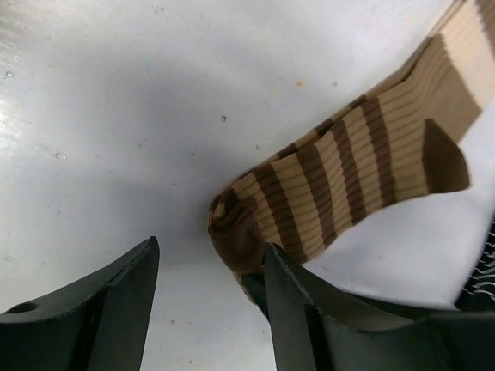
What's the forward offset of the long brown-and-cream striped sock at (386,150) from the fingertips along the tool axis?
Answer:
Looks like 7.7 cm.
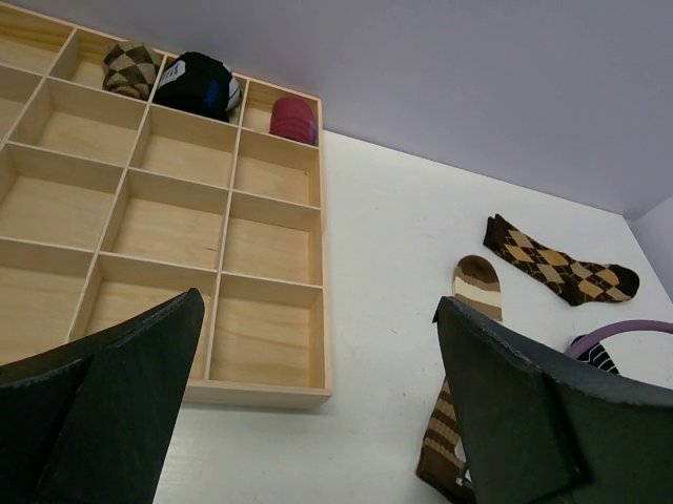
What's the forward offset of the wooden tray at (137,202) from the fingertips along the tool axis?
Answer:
Looks like 25.6 cm.
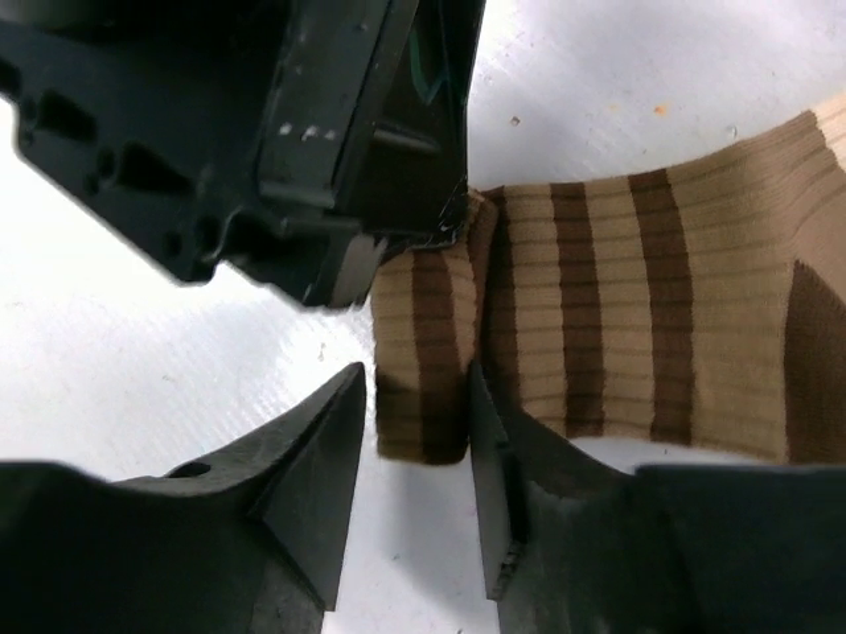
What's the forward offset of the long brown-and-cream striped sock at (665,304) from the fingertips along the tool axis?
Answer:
Looks like 1.5 cm.
